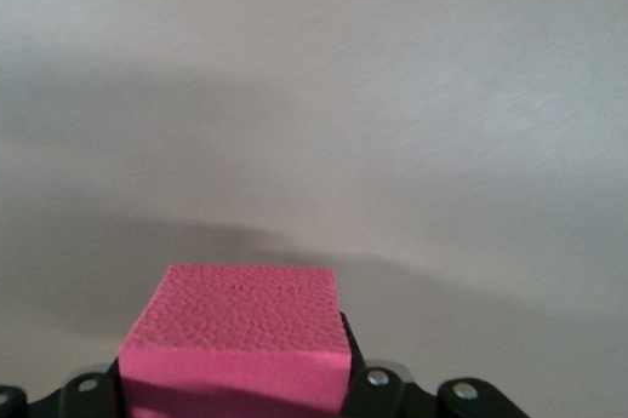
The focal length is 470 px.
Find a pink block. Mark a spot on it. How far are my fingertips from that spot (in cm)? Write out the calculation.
Where the fingertips would meet: at (245, 331), depth ≈ 16.4 cm
Pink block: at (234, 358), depth ≈ 11.6 cm
Forward = object depth - fingertip depth = 11.6 - 16.4 = -4.8 cm
Right of the fingertips ≈ 0.0 cm
Down from the fingertips ≈ -1.1 cm
Distance = √(forward² + right² + down²) = √((-4.8)² + 0.0² + (-1.1)²) = 4.9 cm
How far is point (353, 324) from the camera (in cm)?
22.7
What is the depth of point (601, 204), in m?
0.215
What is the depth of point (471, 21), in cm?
20.7
